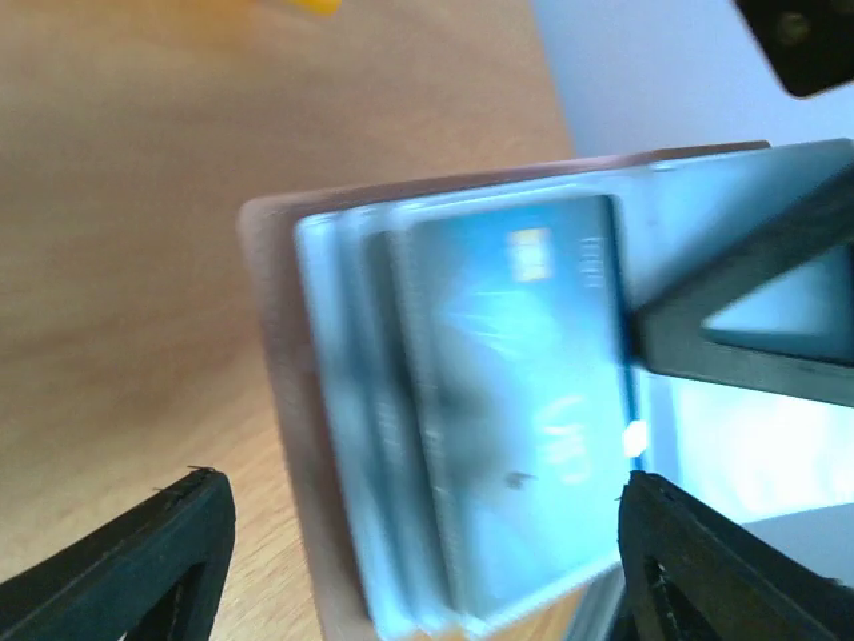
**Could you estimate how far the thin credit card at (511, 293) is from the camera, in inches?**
From the viewpoint of this photo, the thin credit card at (511, 293) is 4 in away.

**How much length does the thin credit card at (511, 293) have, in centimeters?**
The actual length of the thin credit card at (511, 293) is close to 9 cm.

